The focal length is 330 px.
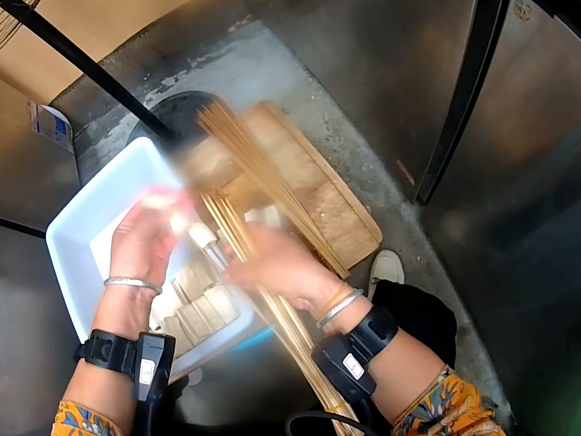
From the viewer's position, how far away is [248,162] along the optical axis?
555 mm

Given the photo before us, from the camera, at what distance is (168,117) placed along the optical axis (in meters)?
1.05

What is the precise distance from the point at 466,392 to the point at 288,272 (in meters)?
0.22

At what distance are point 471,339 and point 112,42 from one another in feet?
4.57

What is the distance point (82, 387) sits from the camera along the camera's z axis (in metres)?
0.24

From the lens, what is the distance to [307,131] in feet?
3.28

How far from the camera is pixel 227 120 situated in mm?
584

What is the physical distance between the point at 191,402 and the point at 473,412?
0.84 metres

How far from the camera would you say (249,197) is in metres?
0.55

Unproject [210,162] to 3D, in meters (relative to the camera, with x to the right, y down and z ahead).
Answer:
(-0.139, -0.100, 0.571)

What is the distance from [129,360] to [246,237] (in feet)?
0.59

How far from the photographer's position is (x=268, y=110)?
59.0 centimetres

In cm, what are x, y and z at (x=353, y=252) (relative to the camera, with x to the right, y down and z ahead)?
(9.4, 5.0, 49.1)

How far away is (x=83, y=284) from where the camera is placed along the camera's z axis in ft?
1.49

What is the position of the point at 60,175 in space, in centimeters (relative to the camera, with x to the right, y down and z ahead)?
(-66.7, -14.6, 81.0)

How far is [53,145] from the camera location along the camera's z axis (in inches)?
32.36
